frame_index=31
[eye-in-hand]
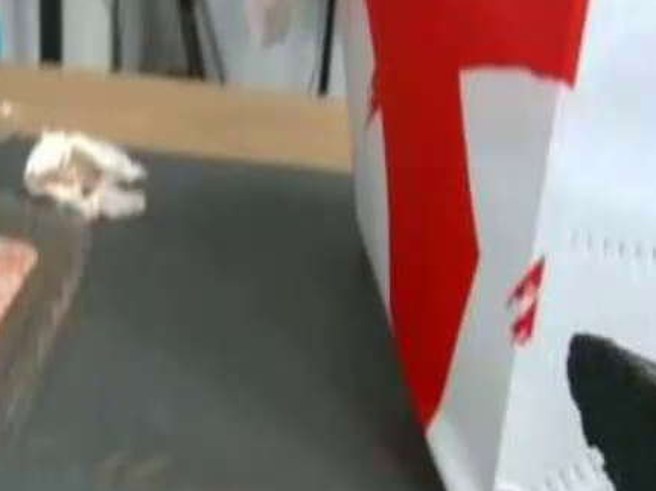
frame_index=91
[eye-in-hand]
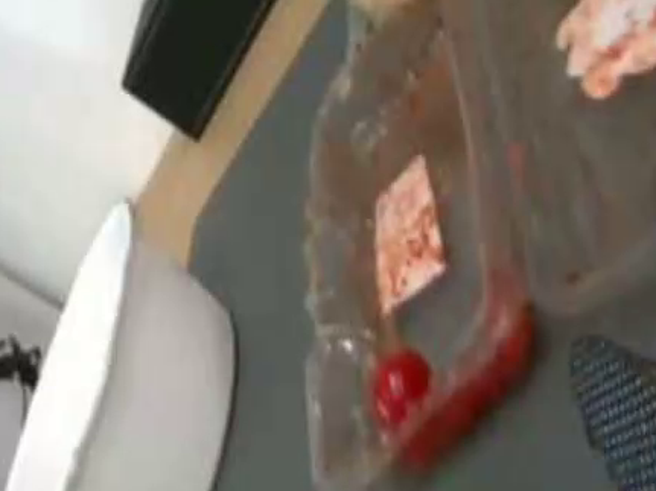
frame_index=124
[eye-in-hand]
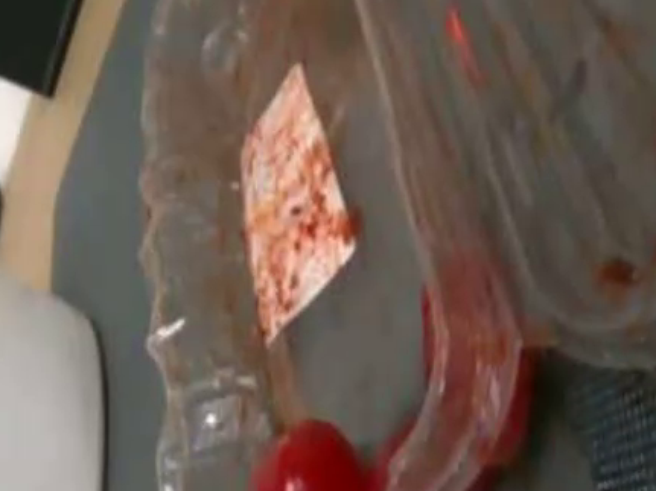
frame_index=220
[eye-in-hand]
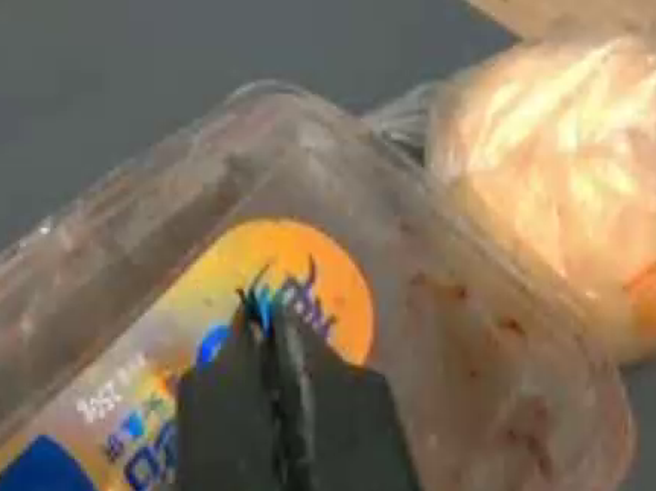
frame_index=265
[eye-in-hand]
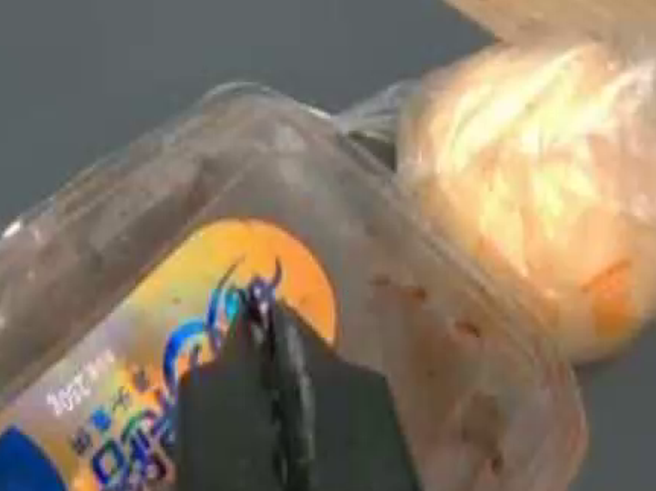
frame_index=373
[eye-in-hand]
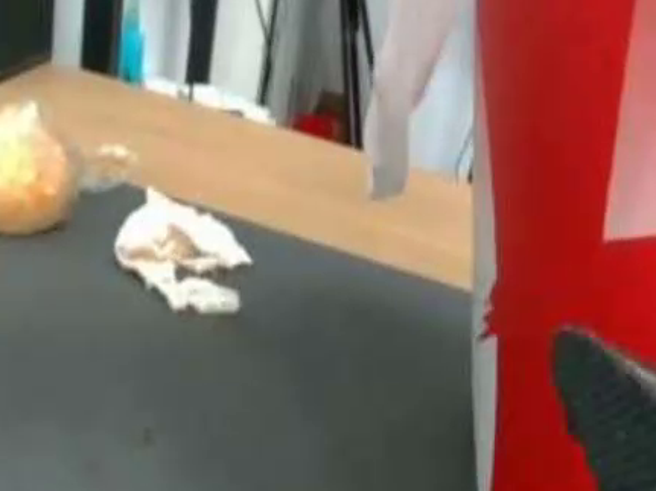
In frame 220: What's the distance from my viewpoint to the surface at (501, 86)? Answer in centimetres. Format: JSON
{"estimate_cm": 20.9}
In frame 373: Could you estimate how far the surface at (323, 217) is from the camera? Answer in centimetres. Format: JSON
{"estimate_cm": 61.7}
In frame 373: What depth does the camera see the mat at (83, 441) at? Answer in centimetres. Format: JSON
{"estimate_cm": 32.5}
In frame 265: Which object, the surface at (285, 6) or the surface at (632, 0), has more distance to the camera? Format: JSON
{"estimate": "surface at (632, 0)"}
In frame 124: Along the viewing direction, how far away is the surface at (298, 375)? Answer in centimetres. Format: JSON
{"estimate_cm": 20.3}
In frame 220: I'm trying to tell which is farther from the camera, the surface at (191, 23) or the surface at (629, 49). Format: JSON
{"estimate": "surface at (191, 23)"}
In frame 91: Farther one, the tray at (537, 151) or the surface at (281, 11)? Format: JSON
{"estimate": "surface at (281, 11)"}
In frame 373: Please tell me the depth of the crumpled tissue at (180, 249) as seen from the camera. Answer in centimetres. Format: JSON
{"estimate_cm": 47.9}
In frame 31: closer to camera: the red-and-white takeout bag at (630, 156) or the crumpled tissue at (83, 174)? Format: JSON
{"estimate": "red-and-white takeout bag"}
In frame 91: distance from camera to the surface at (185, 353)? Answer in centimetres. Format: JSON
{"estimate_cm": 43.2}
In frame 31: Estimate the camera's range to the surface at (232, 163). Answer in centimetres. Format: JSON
{"estimate_cm": 61.0}
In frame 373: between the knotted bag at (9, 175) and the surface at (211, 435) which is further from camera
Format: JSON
{"estimate": "knotted bag at (9, 175)"}
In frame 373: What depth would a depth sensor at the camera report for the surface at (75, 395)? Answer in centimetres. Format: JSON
{"estimate_cm": 35.0}
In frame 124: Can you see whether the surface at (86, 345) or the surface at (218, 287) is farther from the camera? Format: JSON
{"estimate": "surface at (86, 345)"}
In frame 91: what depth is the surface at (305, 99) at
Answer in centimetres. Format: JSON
{"estimate_cm": 54.6}
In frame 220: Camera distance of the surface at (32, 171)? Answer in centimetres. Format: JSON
{"estimate_cm": 21.2}
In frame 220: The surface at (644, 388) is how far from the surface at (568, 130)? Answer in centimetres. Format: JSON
{"estimate_cm": 5.7}
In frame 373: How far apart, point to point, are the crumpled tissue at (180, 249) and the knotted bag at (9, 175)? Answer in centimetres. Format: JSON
{"estimate_cm": 11.5}
